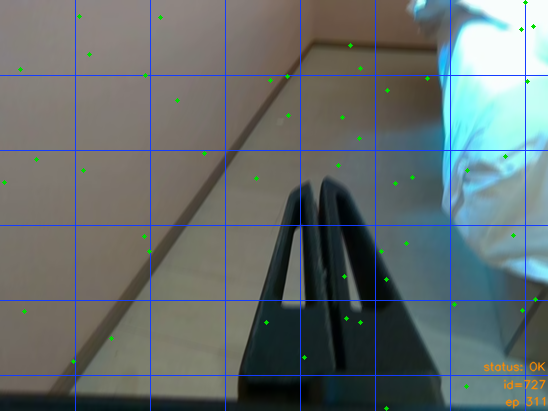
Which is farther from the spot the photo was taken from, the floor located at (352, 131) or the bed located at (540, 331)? The floor.
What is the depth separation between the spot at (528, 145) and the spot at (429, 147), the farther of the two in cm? ~95.1 centimeters.
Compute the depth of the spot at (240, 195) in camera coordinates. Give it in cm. ~120.7 centimeters.
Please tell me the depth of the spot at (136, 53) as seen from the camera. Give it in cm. ~78.3 centimeters.
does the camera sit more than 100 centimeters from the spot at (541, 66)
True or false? False.
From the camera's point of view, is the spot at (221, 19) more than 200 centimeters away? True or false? False.
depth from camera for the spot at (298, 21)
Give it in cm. ~197.5 centimeters.
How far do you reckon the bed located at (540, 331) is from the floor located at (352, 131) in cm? ~102.0 centimeters.
